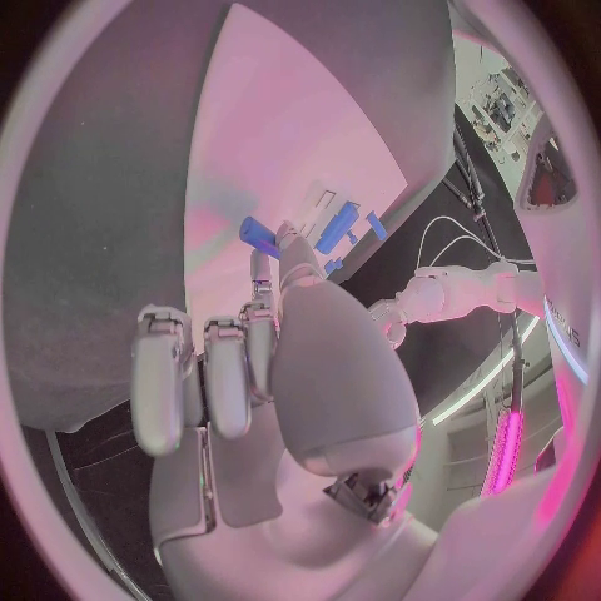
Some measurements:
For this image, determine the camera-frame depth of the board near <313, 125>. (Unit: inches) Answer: It's roughly 3.7 in from the lens.
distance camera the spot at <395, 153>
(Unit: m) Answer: 0.170 m, roughly.
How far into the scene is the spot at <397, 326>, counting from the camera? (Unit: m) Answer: The spot at <397, 326> sits about 0.364 m away.
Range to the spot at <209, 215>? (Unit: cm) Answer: Looks like 10.4 cm.
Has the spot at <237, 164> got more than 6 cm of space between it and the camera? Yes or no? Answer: yes
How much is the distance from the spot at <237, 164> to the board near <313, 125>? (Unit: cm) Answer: Best guess: 5.7 cm.
